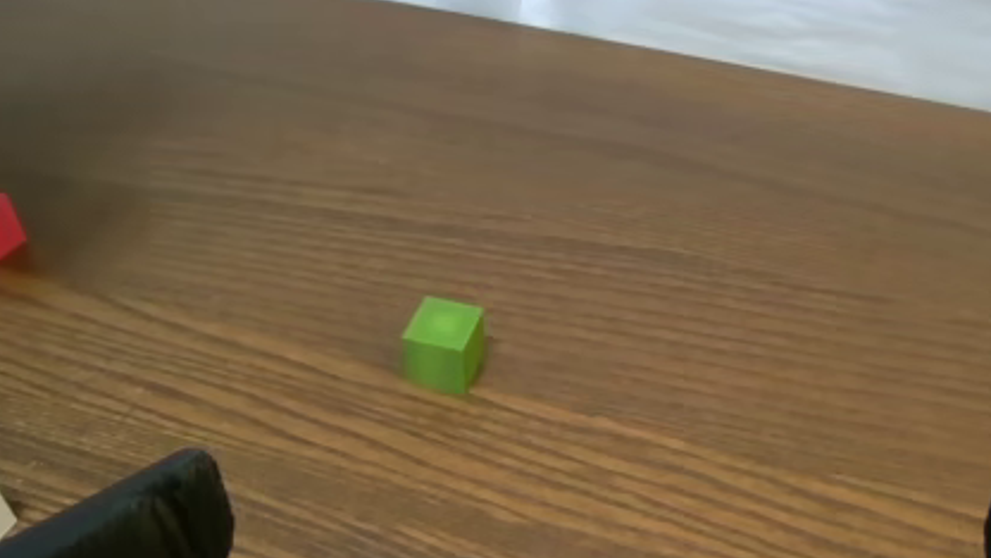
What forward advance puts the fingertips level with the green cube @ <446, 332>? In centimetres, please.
19.3cm
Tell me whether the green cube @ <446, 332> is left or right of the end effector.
Left
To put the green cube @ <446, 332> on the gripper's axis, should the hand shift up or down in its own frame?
Down
